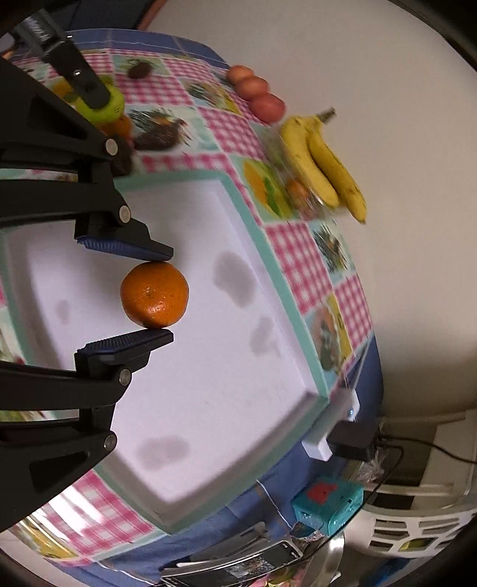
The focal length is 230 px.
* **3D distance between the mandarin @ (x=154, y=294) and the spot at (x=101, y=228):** 0.043 meters
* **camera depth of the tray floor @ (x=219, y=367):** 0.198 meters
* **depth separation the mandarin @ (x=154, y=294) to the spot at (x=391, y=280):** 0.261 meters
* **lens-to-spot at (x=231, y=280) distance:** 0.227 meters
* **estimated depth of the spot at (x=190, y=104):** 0.272 meters
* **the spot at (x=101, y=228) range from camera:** 0.065 meters
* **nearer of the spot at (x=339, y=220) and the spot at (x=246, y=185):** The spot at (x=246, y=185)
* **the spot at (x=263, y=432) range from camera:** 0.204 meters
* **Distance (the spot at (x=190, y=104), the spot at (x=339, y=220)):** 0.364 meters
